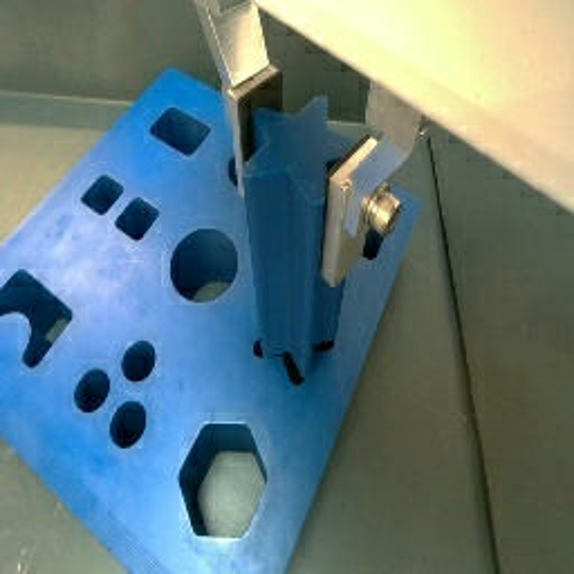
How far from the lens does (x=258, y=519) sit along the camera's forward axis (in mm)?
165

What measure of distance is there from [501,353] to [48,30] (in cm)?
43.2

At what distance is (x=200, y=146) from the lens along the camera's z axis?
264mm

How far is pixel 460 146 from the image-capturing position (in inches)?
11.96

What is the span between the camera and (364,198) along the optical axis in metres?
0.100

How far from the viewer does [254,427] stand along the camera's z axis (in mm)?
182

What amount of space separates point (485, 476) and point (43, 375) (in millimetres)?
268

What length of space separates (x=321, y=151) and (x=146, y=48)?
0.280 meters

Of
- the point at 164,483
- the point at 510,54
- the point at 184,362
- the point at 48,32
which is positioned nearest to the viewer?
the point at 510,54

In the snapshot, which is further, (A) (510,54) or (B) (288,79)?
(B) (288,79)

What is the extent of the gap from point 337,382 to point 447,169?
0.202m

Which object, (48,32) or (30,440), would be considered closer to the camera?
(30,440)

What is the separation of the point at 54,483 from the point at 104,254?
0.103 metres

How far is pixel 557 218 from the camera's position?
227 millimetres

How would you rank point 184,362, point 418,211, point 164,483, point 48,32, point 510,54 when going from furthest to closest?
point 48,32 > point 418,211 > point 184,362 > point 164,483 > point 510,54

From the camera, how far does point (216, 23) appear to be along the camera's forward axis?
12.0 cm

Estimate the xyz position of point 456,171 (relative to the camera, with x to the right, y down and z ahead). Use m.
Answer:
(0.152, -0.075, 0.300)

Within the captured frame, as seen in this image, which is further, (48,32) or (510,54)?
(48,32)

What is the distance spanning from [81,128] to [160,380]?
0.831ft

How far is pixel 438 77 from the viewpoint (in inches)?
2.74

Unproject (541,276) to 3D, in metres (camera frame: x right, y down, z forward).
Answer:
(0.169, -0.005, 0.224)

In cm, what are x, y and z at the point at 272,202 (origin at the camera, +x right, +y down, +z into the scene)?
(-0.3, -2.2, 12.2)

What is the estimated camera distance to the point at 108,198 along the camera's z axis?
0.857ft
